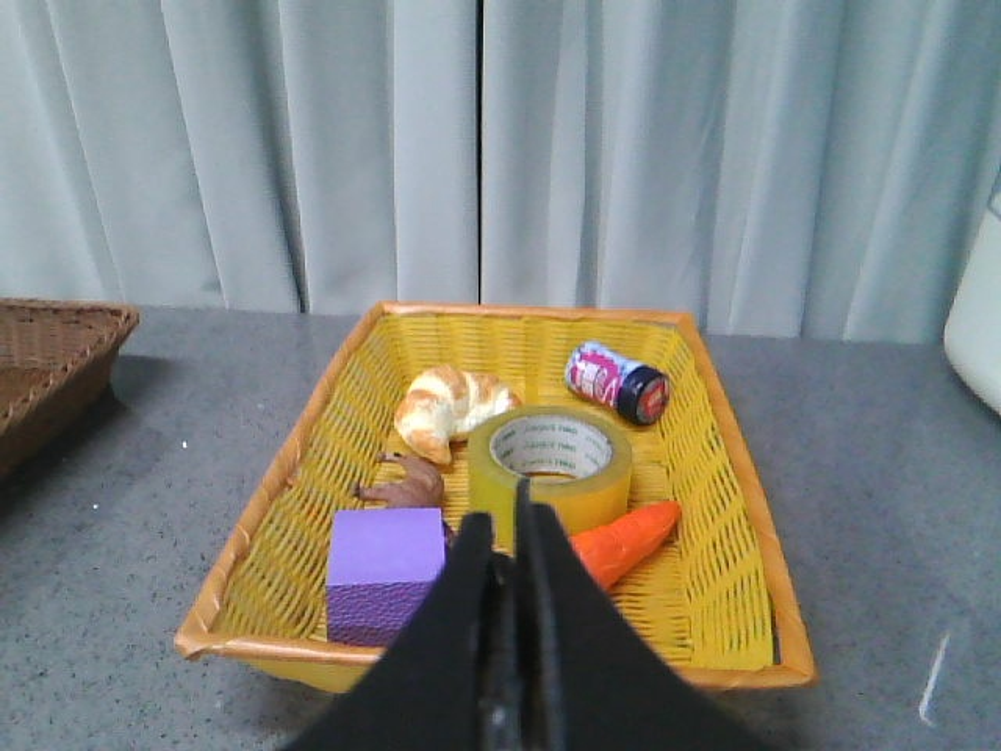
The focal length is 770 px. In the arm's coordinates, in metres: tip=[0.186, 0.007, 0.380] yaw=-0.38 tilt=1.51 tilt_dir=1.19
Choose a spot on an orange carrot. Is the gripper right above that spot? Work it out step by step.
Orange carrot: pixel (624, 542)
Spot straight below the gripper: below the image
Gap right in the image ≈ 0.067 m
Gap up in the image ≈ 0.281 m
Image right, in the arm's axes = (cos(yaw), sin(yaw)) = (cos(-0.38), sin(-0.38)) = (0.929, -0.371)
Image up, in the arm's axes = (-sin(yaw), cos(yaw)) = (0.371, 0.929)
Move = gap right × image right + gap up × image up = 0.067 × (0.929, -0.371) + 0.281 × (0.371, 0.929) = (0.166, 0.236) m
Goal = tip + move = (0.186, 0.007) + (0.166, 0.236) = (0.352, 0.243) m
Distance to move = √(0.166² + 0.236²) = 0.289 m
Lined up (within 0.02 m)? 0.289 ≥ 0.02, so no
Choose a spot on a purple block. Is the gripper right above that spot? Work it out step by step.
Purple block: pixel (385, 568)
Spot straight below the gripper: below the image
Gap right in the image ≈ -0.064 m
Gap up in the image ≈ 0.217 m
Image right, in the arm's axes = (cos(yaw), sin(yaw)) = (cos(-0.38), sin(-0.38)) = (0.929, -0.371)
Image up, in the arm's axes = (-sin(yaw), cos(yaw)) = (0.371, 0.929)
Move = gap right × image right + gap up × image up = -0.064 × (0.929, -0.371) + 0.217 × (0.371, 0.929) = (0.021, 0.225) m
Goal = tip + move = (0.186, 0.007) + (0.021, 0.225) = (0.207, 0.232) m
Distance to move = √(0.021² + 0.225²) = 0.226 m
Lined up (within 0.02 m)? 0.226 ≥ 0.02, so no
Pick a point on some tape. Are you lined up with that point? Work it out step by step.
Tape: pixel (552, 467)
Spot straight below the gripper: below the image
Gap right in the image ≈ 0.030 m
Gap up in the image ≈ 0.387 m
Image right, in the arm's axes = (cos(yaw), sin(yaw)) = (cos(-0.38), sin(-0.38)) = (0.929, -0.371)
Image up, in the arm's axes = (-sin(yaw), cos(yaw)) = (0.371, 0.929)
Move = gap right × image right + gap up × image up = 0.030 × (0.929, -0.371) + 0.387 × (0.371, 0.929) = (0.171, 0.348) m
Goal = tip + move = (0.186, 0.007) + (0.171, 0.348) = (0.357, 0.355) m
Distance to move = √(0.171² + 0.348²) = 0.388 m
Lined up (within 0.02 m)? 0.388 ≥ 0.02, so no
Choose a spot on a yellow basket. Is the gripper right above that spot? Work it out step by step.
Yellow basket: pixel (737, 470)
Spot straight below the gripper: below the image
Gap right in the image ≈ 0.138 m
Gap up in the image ≈ 0.312 m
Image right, in the arm's axes = (cos(yaw), sin(yaw)) = (cos(-0.38), sin(-0.38)) = (0.929, -0.371)
Image up, in the arm's axes = (-sin(yaw), cos(yaw)) = (0.371, 0.929)
Move = gap right × image right + gap up × image up = 0.138 × (0.929, -0.371) + 0.312 × (0.371, 0.929) = (0.244, 0.239) m
Goal = tip + move = (0.186, 0.007) + (0.244, 0.239) = (0.430, 0.246) m
Distance to move = √(0.244² + 0.239²) = 0.342 m
Lined up (within 0.02 m)? 0.342 ≥ 0.02, so no
